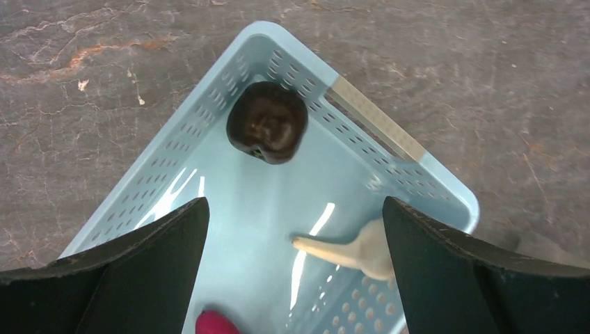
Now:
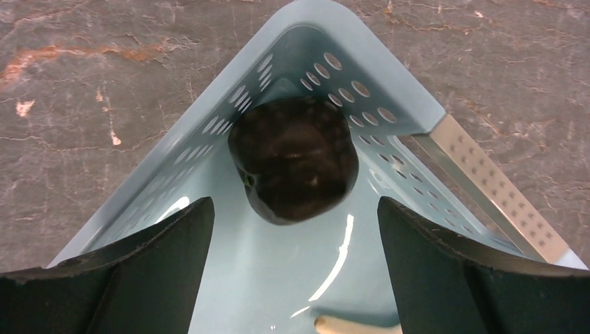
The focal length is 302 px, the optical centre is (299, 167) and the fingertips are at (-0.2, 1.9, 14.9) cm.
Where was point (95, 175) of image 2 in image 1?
[129, 125]
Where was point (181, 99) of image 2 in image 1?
[182, 71]
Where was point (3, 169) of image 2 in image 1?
[71, 126]
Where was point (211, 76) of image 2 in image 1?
[200, 56]
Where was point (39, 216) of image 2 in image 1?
[94, 156]
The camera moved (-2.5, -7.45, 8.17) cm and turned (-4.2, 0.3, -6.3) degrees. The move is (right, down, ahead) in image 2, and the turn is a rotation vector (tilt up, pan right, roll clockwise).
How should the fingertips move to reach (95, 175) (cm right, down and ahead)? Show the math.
In image 1: (129, 125)
Lens distortion: small
With the camera's turn undone = (129, 125) rotated by (4.2, -0.3, 6.3) degrees = (131, 83)
Shift in y = 83 - 175 = -92 px
Pixels from centre = 83 - 167 = -84 px
Depth = (focal length · move down - pixels from centre · move ahead) / shift = (302 · (-7.45) - (-84) · 8.17) / (-92) = (-2249.9 - (-686.28)) / (-92) = -1563.62 / (-92) = 17.0 cm
Right of the camera = (x - centre x) · depth / focal length = (95 - 299) · 17.0 / 302 = -11.5 cm
Down from the camera = (y - centre y) · depth / focal length = (175 - 167) · 17.0 / 302 = 0.5 cm
From the fingertips = (right, down, depth) - fingertips = (-11.5, 0.5, 17.0) - (-0.2, 1.9, 14.9) = (-11.3, -1.4, 2.1) cm
Between the fingers? no
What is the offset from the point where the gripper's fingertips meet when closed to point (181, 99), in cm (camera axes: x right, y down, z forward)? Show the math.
In image 1: (182, 71)
Lens distortion: small
With the camera's turn undone = (182, 71) rotated by (4.2, -0.3, 6.3) degrees = (190, 33)
Shift in y = 33 - 99 = -66 px
Pixels from centre = 33 - 167 = -134 px
Depth = (focal length · move down - pixels from centre · move ahead) / shift = (302 · (-7.45) - (-134) · 8.17) / (-66) = (-2249.9 - (-1094.78)) / (-66) = -1155.12 / (-66) = 17.5 cm
Right of the camera = (x - centre x) · depth / focal length = (181 - 299) · 17.5 / 302 = -6.8 cm
Down from the camera = (y - centre y) · depth / focal length = (99 - 167) · 17.5 / 302 = -3.9 cm
From the fingertips = (right, down, depth) - fingertips = (-6.8, -3.9, 17.5) - (-0.2, 1.9, 14.9) = (-6.6, -5.8, 2.6) cm
Between the fingers? no
